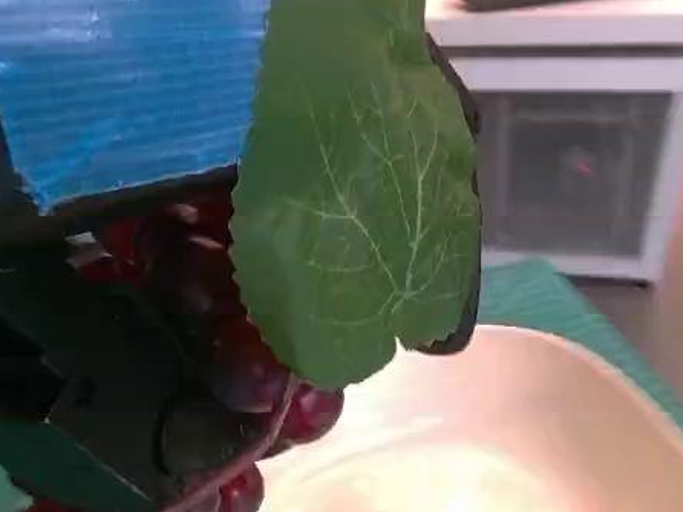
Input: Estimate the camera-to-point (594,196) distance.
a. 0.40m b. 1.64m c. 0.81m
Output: b. 1.64m
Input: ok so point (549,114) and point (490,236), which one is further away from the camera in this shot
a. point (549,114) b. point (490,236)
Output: b. point (490,236)
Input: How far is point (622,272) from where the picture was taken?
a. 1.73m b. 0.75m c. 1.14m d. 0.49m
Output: a. 1.73m
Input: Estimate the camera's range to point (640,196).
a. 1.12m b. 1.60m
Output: b. 1.60m
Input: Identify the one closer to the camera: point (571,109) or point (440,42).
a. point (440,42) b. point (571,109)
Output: a. point (440,42)
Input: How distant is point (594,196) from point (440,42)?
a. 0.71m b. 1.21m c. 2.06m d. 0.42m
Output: a. 0.71m
